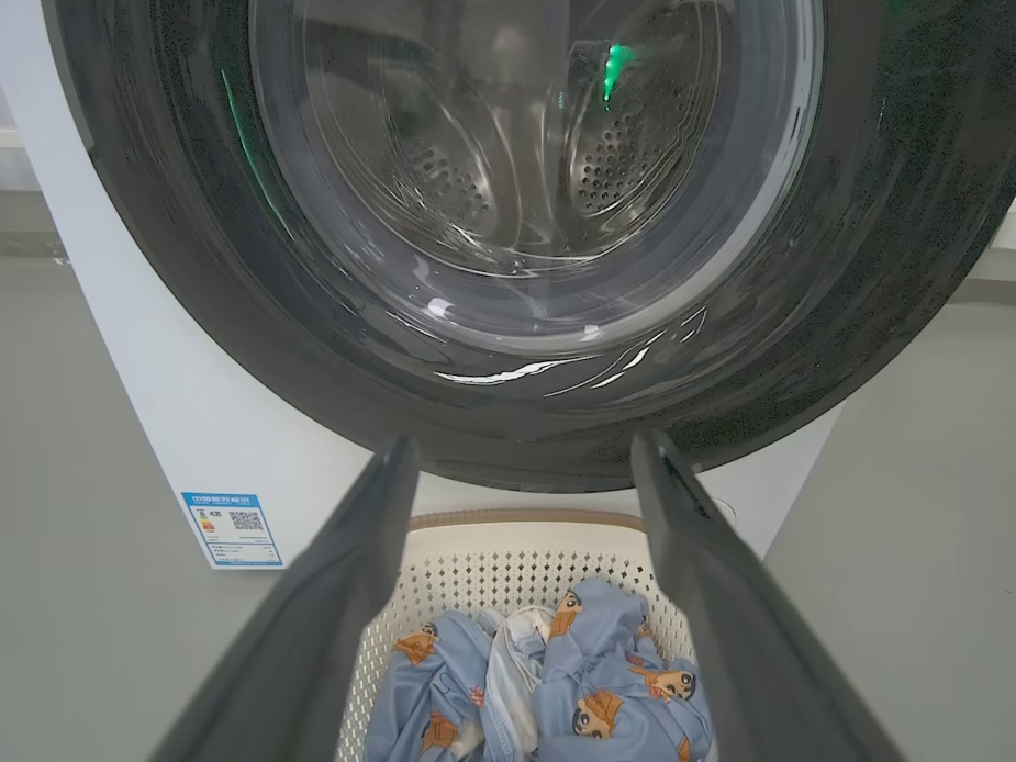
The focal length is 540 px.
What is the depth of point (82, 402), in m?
0.75
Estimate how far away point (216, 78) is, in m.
0.29
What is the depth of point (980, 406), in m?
0.91
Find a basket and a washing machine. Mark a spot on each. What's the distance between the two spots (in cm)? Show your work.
Basket: at (481, 560), depth ≈ 49.1 cm
Washing machine: at (501, 214), depth ≈ 39.9 cm
Gap in the image plane ≈ 29.1 cm
Depth gap = 49.1 - 39.9 = 9.2 cm
Total distance = sqrt(gap in the image plane^2 + depth gap^2) = sqrt(29.1^2 + 9.2^2) = 30.5 cm
